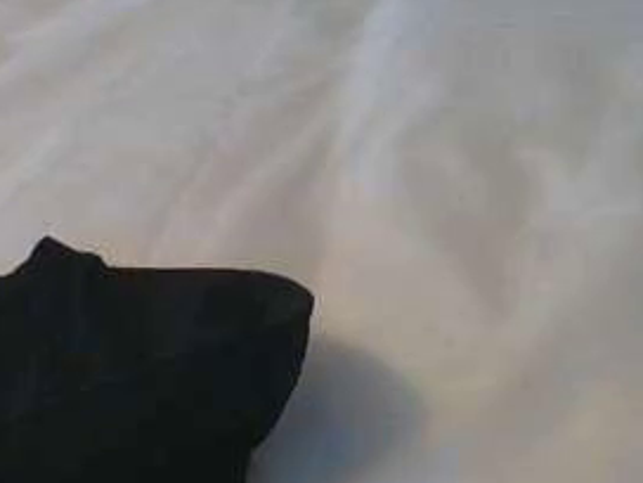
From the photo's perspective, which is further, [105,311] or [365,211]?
[365,211]

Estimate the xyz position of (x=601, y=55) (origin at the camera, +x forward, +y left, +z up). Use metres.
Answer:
(0.527, -0.142, 0.093)

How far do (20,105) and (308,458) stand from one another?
42.0cm

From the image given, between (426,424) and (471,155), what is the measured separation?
0.184 metres

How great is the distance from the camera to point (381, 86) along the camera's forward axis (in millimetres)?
535

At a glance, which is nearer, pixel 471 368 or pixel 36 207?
pixel 471 368

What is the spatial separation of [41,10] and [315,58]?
36.9 cm

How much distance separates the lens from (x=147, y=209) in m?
0.442

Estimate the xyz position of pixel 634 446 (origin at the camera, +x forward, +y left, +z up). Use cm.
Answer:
(27.2, -8.7, -5.8)

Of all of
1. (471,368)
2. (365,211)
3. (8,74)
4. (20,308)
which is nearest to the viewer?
(471,368)

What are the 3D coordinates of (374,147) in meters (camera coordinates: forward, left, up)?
(0.467, -0.024, 0.044)

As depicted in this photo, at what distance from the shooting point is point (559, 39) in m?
0.556

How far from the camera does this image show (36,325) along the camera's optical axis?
34.9 cm

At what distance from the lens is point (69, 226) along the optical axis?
43.9 cm

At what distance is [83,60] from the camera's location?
27.22 inches

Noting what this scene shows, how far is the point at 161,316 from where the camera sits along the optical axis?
0.343 meters

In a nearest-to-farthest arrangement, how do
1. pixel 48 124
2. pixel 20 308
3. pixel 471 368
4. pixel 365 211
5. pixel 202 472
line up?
pixel 202 472
pixel 471 368
pixel 20 308
pixel 365 211
pixel 48 124

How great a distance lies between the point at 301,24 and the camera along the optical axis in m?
0.687

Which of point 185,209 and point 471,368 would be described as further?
point 185,209

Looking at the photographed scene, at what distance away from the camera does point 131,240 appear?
416 millimetres

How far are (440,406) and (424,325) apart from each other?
0.147 feet

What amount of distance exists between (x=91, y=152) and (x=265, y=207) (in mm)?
141

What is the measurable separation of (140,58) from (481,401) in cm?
45.0
